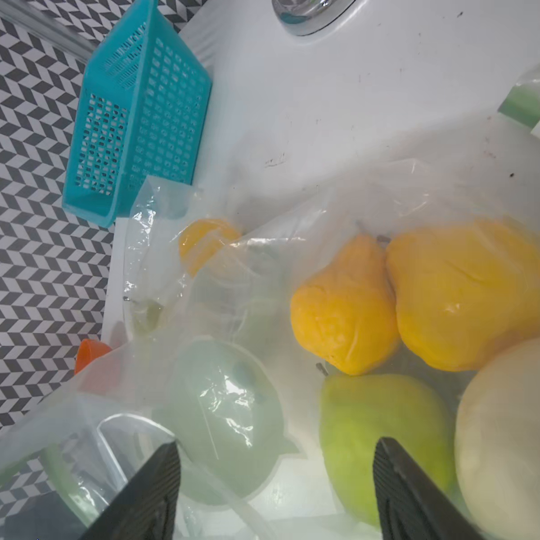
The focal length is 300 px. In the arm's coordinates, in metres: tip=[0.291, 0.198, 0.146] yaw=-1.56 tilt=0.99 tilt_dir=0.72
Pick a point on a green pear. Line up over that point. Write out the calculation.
Green pear: at (378, 421)
Spot straight below the gripper: (372, 416)
Offset right in the image ≈ 0.002 m
Offset up in the image ≈ -0.002 m
Image right, in the arm's axes = (cos(yaw), sin(yaw)) = (cos(-1.56), sin(-1.56)) = (0.011, -1.000)
Image up, in the arm's axes = (-sin(yaw), cos(yaw)) = (1.000, 0.011)
Move = offset right × image right + offset up × image up = 0.002 × (0.011, -1.000) + (-0.002) × (1.000, 0.011) = (-0.002, -0.002) m
New position = tip + move = (0.291, 0.198) + (-0.002, -0.002) = (0.289, 0.196) m
Distance to move = √((-0.002)² + (-0.002)²) = 0.003 m
Lined up before moving (within 0.02 m)? 0.003 < 0.02, so yes
